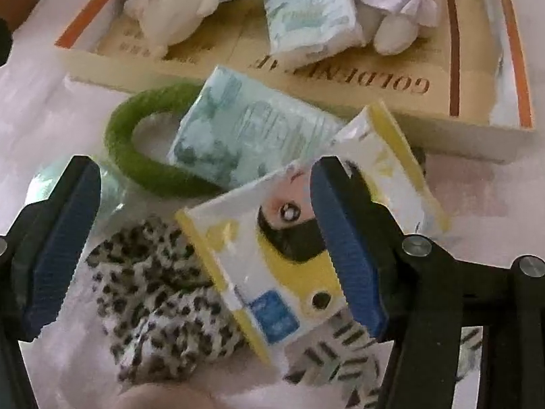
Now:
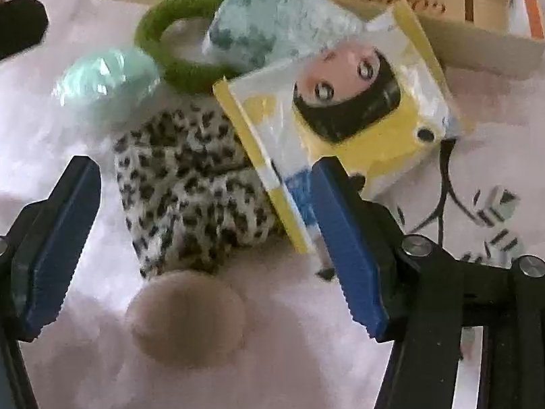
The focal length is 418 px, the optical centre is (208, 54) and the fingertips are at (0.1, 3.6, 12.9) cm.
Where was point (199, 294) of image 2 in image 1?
[168, 404]
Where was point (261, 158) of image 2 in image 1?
[224, 284]
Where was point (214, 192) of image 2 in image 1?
[182, 309]
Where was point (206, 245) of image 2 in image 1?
[173, 364]
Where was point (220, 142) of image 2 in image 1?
[186, 262]
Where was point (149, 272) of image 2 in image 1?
[125, 379]
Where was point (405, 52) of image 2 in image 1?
[379, 157]
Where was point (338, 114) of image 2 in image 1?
[304, 233]
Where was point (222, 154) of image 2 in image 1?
[189, 273]
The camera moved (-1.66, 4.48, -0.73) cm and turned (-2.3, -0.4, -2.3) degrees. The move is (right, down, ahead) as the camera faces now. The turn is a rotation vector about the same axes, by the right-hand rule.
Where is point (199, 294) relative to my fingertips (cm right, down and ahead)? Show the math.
In image 1: (168, 404)
Lens distortion: too large to triangulate
Depth ≈ 12.3 cm
Right of the camera ≈ -0.3 cm
Down from the camera ≈ 8.0 cm
From the fingertips = (right, down, depth) - fingertips = (-0.3, 8.0, 12.3) - (0.1, 3.6, 12.9) = (-0.4, 4.4, -0.6) cm
Between the fingers? no
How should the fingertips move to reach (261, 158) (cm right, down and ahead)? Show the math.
In image 1: (224, 284)
Lens distortion: too large to triangulate
Depth ≈ 15.9 cm
Right of the camera ≈ 2.1 cm
Down from the camera ≈ 4.1 cm
From the fingertips = (right, down, depth) - fingertips = (2.1, 4.1, 15.9) - (0.1, 3.6, 12.9) = (2.0, 0.5, 3.0) cm
Between the fingers? no
